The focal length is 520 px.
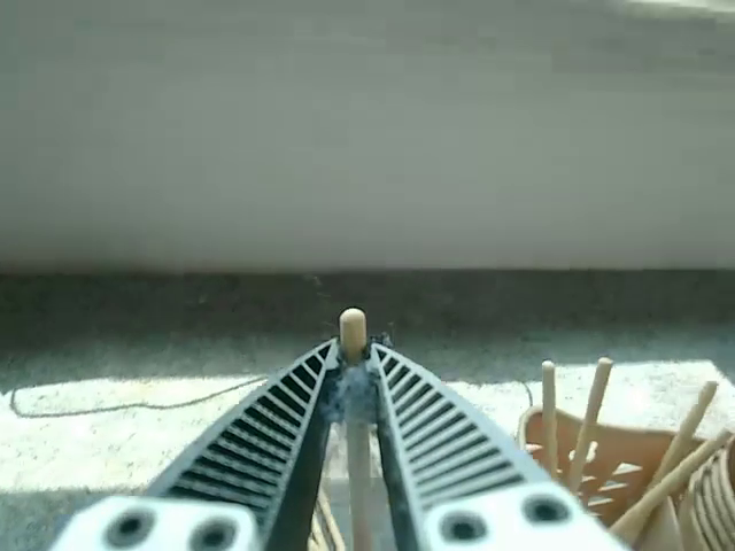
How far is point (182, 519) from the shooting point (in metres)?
0.073

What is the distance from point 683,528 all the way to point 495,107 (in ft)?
1.084

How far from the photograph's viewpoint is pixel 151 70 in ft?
1.277

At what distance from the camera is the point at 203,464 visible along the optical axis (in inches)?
3.62

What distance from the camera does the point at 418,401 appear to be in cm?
10.8

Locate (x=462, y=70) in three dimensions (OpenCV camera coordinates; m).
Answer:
(0.074, -0.161, 0.407)

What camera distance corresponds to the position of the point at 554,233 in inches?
21.58

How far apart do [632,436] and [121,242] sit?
444 millimetres

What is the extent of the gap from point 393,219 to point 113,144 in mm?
254

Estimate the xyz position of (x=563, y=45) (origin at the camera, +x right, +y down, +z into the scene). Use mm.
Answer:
(150, -176, 397)

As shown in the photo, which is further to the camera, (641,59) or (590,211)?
(590,211)

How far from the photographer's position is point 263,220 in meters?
0.492

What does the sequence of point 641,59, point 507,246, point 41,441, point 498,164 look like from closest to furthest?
point 41,441 → point 641,59 → point 498,164 → point 507,246

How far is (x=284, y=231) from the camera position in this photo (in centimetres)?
50.3

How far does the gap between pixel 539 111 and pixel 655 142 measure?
0.410ft

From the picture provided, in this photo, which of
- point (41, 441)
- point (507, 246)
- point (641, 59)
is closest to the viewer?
point (41, 441)

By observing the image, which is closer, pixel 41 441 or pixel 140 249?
pixel 41 441

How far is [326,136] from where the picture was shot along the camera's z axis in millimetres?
439

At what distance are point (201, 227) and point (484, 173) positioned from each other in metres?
0.270

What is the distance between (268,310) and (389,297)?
12.1 cm

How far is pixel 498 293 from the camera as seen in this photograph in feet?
1.793

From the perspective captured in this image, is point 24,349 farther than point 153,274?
No

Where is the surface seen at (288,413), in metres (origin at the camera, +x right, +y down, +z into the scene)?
(-0.016, 0.029, 0.108)
